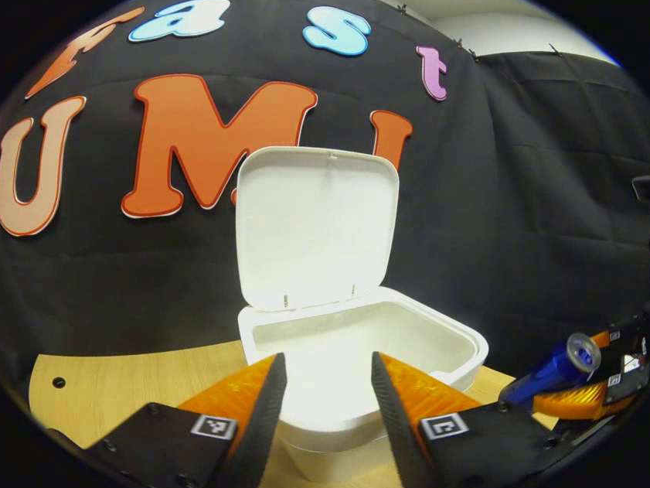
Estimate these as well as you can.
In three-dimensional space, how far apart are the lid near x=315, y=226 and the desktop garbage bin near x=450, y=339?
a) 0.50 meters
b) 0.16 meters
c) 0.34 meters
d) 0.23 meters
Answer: d
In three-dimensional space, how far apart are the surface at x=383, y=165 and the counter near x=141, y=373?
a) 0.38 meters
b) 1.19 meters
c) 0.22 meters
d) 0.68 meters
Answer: d
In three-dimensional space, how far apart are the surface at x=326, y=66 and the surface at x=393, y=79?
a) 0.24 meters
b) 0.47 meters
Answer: a
